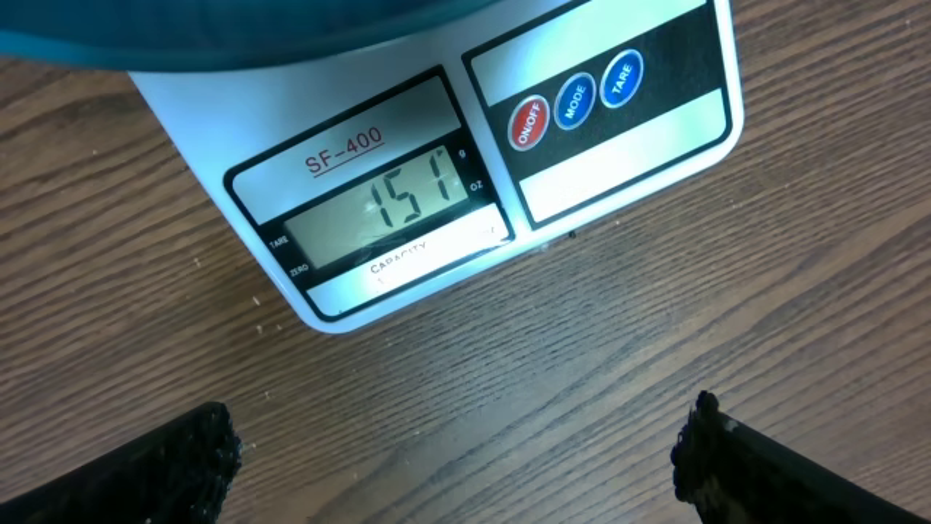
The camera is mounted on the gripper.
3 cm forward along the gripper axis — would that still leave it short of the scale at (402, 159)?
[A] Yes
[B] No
[A]
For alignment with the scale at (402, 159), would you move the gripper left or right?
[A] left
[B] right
[A]
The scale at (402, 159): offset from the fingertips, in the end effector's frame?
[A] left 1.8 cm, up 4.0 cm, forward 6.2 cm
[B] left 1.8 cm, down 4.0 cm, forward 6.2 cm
[A]
